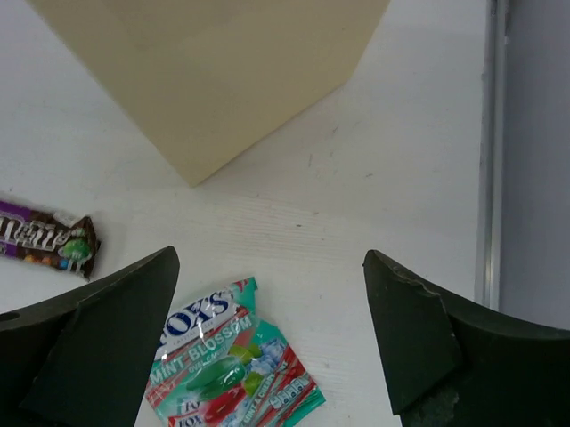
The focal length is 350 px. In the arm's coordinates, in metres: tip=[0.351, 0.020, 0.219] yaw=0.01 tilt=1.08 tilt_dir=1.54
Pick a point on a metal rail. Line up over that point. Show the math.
Metal rail: pixel (489, 151)
Spot straight below the gripper: (264, 274)
Gap right in the image ≈ 0.254 m
Gap up in the image ≈ 0.139 m
Image right, in the arm's axes = (cos(yaw), sin(yaw)) = (cos(0.01), sin(0.01)) = (1.000, 0.010)
Image up, in the arm's axes = (-sin(yaw), cos(yaw)) = (-0.010, 1.000)
Move = gap right · image right + gap up · image up = 0.254 · (1.000, 0.010) + 0.139 · (-0.010, 1.000) = (0.253, 0.142) m
Target = tip + move = (0.351, 0.020) + (0.253, 0.142) = (0.604, 0.162) m
Length of the move = √(0.253² + 0.142²) = 0.290 m
Lined up already (within 0.02 m)? 0.290 ≥ 0.02, so no
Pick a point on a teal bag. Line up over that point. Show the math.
Teal bag: pixel (232, 365)
Spot straight below the gripper: (264, 274)
Gap right in the image ≈ -0.027 m
Gap up in the image ≈ -0.081 m
Image right, in the arm's axes = (cos(yaw), sin(yaw)) = (cos(0.01), sin(0.01)) = (1.000, 0.010)
Image up, in the arm's axes = (-sin(yaw), cos(yaw)) = (-0.010, 1.000)
Move = gap right · image right + gap up · image up = -0.027 · (1.000, 0.010) + (-0.081) · (-0.010, 1.000) = (-0.026, -0.081) m
Target = tip + move = (0.351, 0.020) + (-0.026, -0.081) = (0.325, -0.061) m
Length of the move = √((-0.026)² + (-0.081)²) = 0.085 m
Lined up already (within 0.02 m)? 0.085 ≥ 0.02, so no
